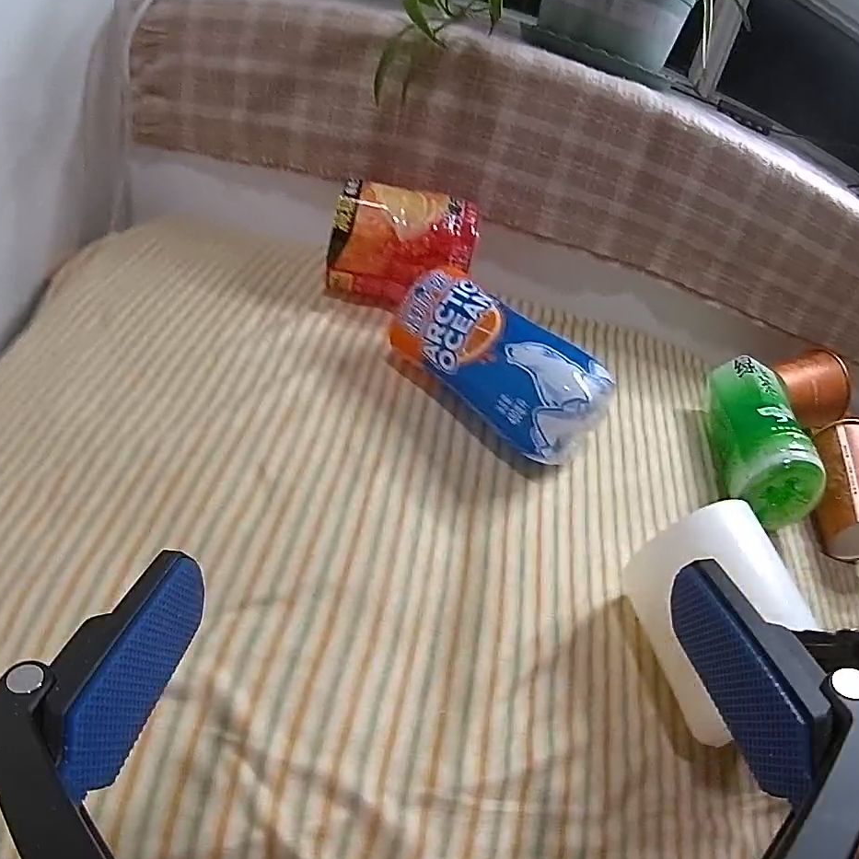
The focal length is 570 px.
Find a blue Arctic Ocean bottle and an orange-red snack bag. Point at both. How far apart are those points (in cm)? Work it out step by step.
Blue Arctic Ocean bottle: pixel (503, 379), depth ≈ 30.5 cm
Orange-red snack bag: pixel (401, 241), depth ≈ 36.7 cm
Difference in the image plane ≈ 11.1 cm
Depth difference = 36.7 − 30.5 = 6.2 cm
Distance = √(difference in the image plane² + depth difference²) = √(11.1² + 6.2²) = 12.7 cm
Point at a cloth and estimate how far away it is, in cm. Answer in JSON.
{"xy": [291, 554], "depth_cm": 24.7}
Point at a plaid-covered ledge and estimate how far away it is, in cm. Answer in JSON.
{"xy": [521, 140], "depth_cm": 37.8}
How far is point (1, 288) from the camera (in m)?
0.330
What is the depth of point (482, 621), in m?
0.246
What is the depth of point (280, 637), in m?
0.218
